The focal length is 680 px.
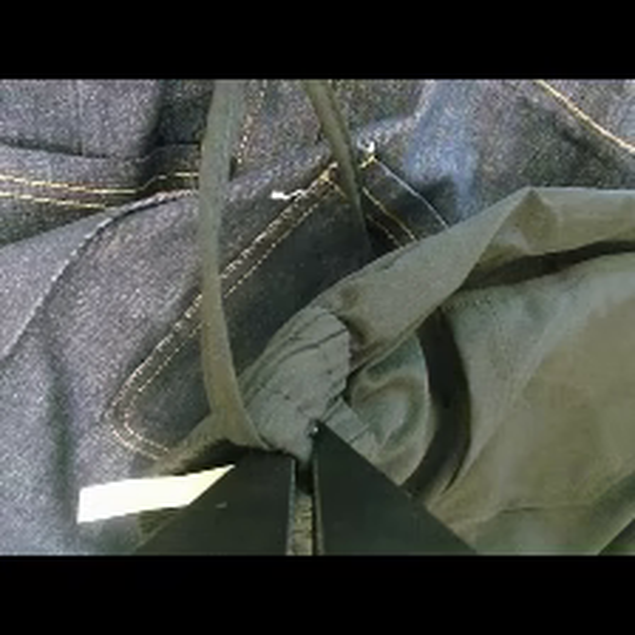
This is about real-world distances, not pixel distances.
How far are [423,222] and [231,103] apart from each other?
82 mm

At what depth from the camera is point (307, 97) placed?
0.795 ft

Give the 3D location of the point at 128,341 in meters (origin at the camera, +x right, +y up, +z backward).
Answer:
(-0.064, -0.005, -0.261)

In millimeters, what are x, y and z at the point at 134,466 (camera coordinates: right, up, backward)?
(-67, -57, -284)

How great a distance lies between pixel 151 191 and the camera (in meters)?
0.26

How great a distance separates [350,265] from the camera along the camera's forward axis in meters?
0.26

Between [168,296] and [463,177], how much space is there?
0.390ft

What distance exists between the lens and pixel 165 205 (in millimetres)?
237

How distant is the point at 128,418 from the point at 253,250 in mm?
86

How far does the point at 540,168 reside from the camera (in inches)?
10.55

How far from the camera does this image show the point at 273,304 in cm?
26.4

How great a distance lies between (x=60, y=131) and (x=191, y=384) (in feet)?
0.35

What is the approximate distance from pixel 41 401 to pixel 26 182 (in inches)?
3.26

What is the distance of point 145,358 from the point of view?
26.6 centimetres

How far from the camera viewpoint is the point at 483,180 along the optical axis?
0.26 meters

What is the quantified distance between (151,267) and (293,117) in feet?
0.24

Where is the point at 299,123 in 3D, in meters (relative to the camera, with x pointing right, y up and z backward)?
(0.001, 0.074, -0.244)

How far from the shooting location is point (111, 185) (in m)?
0.25
